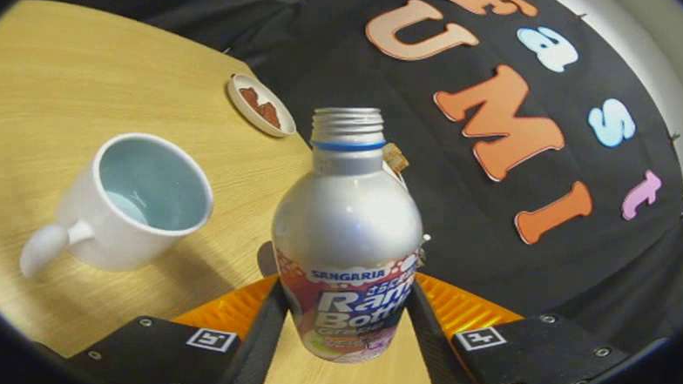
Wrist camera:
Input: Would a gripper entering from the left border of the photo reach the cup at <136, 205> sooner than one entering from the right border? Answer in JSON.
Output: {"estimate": "yes"}
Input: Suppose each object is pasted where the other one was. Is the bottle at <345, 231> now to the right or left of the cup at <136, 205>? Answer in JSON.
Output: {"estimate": "left"}
